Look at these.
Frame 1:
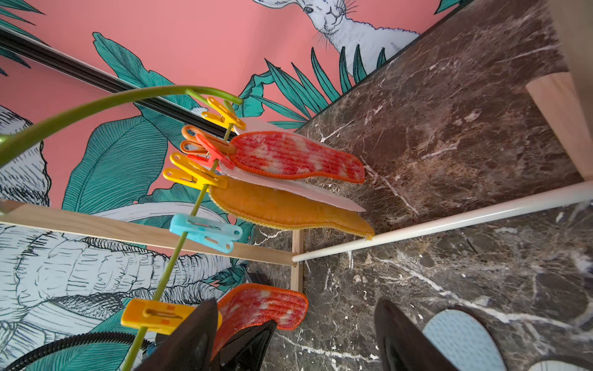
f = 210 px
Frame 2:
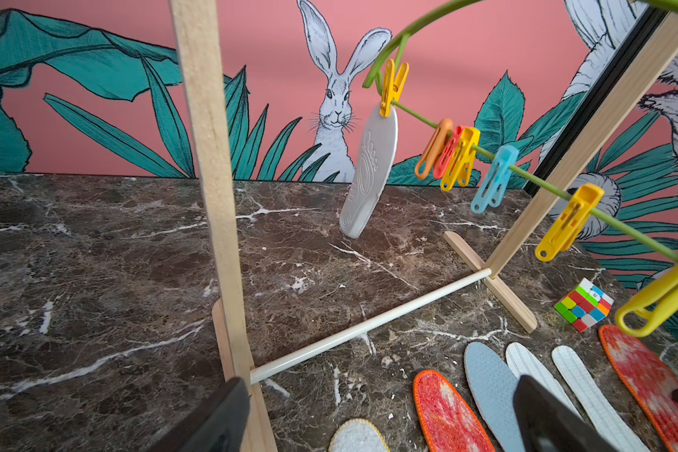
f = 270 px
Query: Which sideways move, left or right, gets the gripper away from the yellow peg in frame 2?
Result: Left.
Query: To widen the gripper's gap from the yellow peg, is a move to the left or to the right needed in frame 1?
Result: Right.
